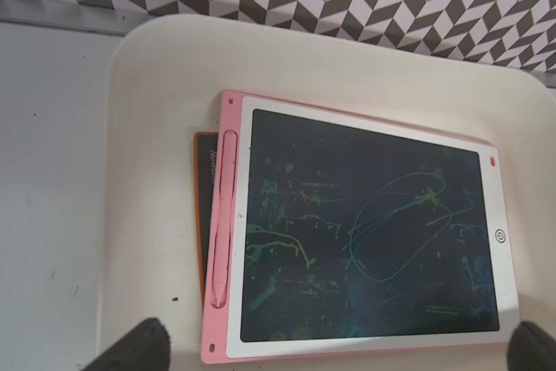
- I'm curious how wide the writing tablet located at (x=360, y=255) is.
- The writing tablet located at (x=360, y=255): about 18.6 cm.
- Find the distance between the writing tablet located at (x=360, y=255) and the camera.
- I'd estimate 27.6 cm.
